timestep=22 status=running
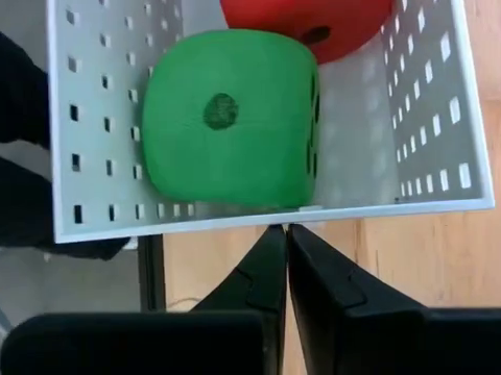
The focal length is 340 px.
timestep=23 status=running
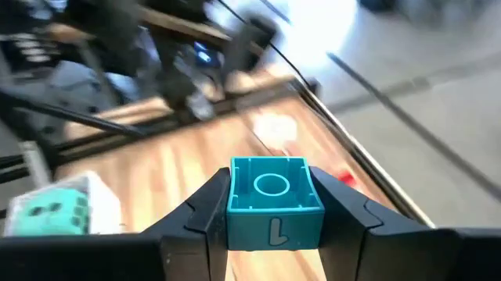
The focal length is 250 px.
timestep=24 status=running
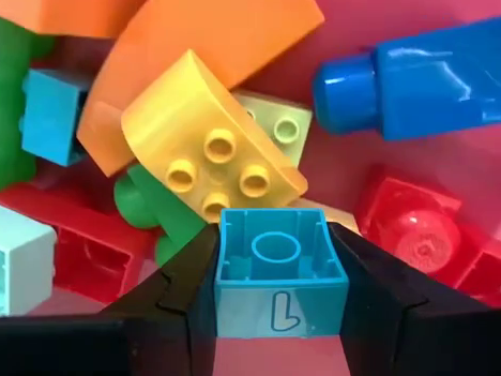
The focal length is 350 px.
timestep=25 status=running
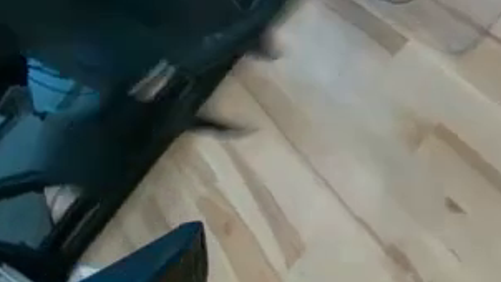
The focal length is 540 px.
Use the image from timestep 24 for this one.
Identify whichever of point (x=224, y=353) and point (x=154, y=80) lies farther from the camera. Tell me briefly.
The farther one is point (x=224, y=353).
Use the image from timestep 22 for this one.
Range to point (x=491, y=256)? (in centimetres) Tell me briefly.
19.2 cm, roughly.
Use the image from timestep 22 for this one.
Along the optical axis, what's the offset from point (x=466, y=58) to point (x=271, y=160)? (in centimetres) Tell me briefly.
About 4.3 cm further away.
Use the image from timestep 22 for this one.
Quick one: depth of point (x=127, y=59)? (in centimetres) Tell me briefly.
Point (x=127, y=59) sits about 17.5 cm away.
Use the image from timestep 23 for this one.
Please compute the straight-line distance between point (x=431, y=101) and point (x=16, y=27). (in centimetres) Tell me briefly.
Roughly 288.3 cm in a straight line.
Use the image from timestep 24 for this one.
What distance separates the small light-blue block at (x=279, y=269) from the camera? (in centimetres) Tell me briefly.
Looks like 9.1 cm.
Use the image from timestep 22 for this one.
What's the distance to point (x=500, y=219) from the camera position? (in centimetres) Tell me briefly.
About 19.2 cm from the camera.
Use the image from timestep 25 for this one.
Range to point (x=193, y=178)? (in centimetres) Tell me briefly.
I'd say 69.6 cm.
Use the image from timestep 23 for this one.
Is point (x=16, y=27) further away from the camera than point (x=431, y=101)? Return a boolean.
False
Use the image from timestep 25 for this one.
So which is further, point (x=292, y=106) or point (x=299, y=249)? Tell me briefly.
That's point (x=292, y=106).
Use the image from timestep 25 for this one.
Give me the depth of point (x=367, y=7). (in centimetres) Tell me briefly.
About 59.8 cm from the camera.
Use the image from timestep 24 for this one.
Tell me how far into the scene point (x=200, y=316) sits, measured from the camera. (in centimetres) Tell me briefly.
The depth is 6.9 cm.
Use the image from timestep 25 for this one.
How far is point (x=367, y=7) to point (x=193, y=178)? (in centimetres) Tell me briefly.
About 29.8 cm, straight-line.
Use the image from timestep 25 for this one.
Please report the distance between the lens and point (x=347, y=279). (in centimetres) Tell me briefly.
About 48.8 cm from the camera.
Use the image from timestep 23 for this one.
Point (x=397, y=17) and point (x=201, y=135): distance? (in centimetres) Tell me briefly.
That's roughly 351.6 cm.
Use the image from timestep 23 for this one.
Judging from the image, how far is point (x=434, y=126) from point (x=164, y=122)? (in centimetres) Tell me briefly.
Straight line: 202.5 cm.
